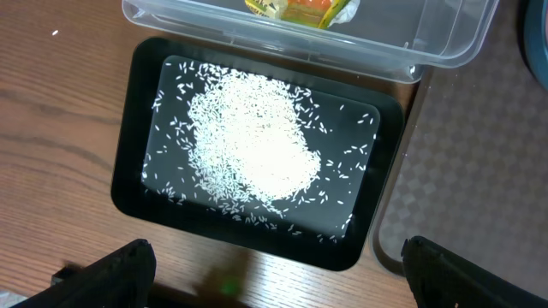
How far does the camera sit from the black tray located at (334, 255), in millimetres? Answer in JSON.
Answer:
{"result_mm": 312}
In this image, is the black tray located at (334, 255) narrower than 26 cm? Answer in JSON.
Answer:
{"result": true}
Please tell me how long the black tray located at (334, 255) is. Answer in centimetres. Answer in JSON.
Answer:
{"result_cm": 28.3}
